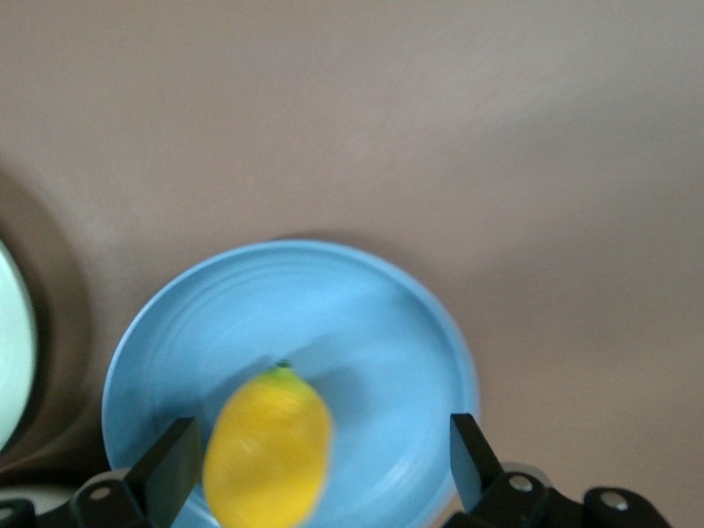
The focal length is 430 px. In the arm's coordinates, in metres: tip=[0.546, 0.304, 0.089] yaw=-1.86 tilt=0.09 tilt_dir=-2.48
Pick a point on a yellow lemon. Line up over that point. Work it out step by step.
Yellow lemon: at (267, 446)
Where the gripper would land: (324, 351)
Gap right in the image ≈ -0.028 m
Gap up in the image ≈ -0.030 m
Image right, in the arm's axes = (cos(yaw), sin(yaw)) = (cos(-1.86), sin(-1.86)) = (-0.285, -0.958)
Image up, in the arm's axes = (-sin(yaw), cos(yaw)) = (0.958, -0.285)
Move = gap right * image right + gap up * image up = -0.028 * (-0.285, -0.958) + (-0.030) * (0.958, -0.285) = (-0.021, 0.035) m
New position = tip + move = (0.546, 0.304) + (-0.021, 0.035) = (0.525, 0.339) m
Distance to move = sqrt((-0.021)^2 + 0.035^2) = 0.041 m
Lined up before moving (within 0.02 m)? 0.041 >= 0.02, so no
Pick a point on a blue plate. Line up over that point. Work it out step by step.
Blue plate: at (362, 318)
Where the gripper would land: (324, 351)
Gap right in the image ≈ 0.021 m
Gap up in the image ≈ 0.019 m
Image right, in the arm's axes = (cos(yaw), sin(yaw)) = (cos(-1.86), sin(-1.86)) = (-0.285, -0.958)
Image up, in the arm's axes = (-sin(yaw), cos(yaw)) = (0.958, -0.285)
Move = gap right * image right + gap up * image up = 0.021 * (-0.285, -0.958) + 0.019 * (0.958, -0.285) = (0.012, -0.026) m
New position = tip + move = (0.546, 0.304) + (0.012, -0.026) = (0.558, 0.278) m
Distance to move = sqrt(0.012^2 + (-0.026)^2) = 0.029 m
Lined up before moving (within 0.02 m)? 0.029 >= 0.02, so no
